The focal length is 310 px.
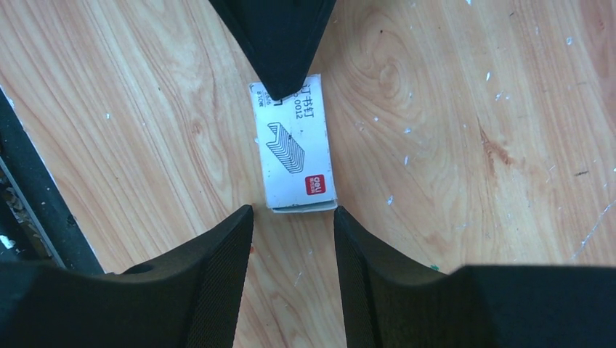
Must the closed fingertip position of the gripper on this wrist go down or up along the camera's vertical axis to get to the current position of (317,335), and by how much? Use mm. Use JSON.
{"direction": "down", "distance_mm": 67}

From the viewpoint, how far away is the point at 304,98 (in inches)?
5.17

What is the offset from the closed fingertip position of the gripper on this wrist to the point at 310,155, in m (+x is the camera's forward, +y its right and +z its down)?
(-0.014, 0.008, -0.027)

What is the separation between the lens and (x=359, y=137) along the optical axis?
149 mm

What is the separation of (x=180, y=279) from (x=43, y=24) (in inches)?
5.68

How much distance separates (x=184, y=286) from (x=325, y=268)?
103mm

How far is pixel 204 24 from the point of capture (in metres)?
0.139

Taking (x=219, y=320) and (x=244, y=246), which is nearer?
(x=219, y=320)

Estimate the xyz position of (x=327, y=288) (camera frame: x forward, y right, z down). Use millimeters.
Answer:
(161, 11, 60)

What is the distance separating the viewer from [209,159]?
149 millimetres

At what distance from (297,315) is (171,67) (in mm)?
137

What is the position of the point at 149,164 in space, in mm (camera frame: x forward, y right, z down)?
(148, -74, -4)

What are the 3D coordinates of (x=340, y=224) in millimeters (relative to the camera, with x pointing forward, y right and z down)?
(126, 14, 21)

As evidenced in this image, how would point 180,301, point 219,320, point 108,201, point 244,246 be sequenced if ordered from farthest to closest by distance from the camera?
point 108,201 → point 244,246 → point 219,320 → point 180,301

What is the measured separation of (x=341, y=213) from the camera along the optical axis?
0.135 metres

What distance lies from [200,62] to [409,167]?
0.110 meters

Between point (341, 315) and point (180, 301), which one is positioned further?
point (341, 315)

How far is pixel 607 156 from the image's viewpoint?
155mm

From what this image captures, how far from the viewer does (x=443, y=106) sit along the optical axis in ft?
0.486

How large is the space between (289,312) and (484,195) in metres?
0.116

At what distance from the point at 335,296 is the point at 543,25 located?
16.4cm

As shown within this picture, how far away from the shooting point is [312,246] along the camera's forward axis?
0.157 metres

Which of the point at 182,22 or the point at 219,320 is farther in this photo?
the point at 182,22

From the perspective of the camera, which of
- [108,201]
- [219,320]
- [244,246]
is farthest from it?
[108,201]

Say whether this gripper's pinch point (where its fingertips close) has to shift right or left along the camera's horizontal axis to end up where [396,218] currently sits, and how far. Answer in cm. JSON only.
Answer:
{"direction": "right", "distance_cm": 5.2}

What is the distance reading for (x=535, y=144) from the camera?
0.500ft

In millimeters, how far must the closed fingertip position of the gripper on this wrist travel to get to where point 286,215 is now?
6
